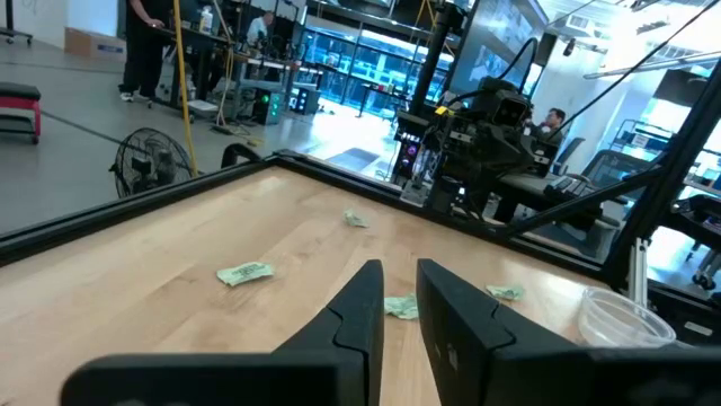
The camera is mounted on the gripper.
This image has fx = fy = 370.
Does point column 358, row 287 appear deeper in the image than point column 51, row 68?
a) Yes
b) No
b
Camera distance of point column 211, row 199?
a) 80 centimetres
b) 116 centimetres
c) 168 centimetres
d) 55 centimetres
d
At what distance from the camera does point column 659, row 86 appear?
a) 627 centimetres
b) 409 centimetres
b
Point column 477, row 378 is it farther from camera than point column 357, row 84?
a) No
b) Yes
a
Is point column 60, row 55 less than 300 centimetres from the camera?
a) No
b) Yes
a
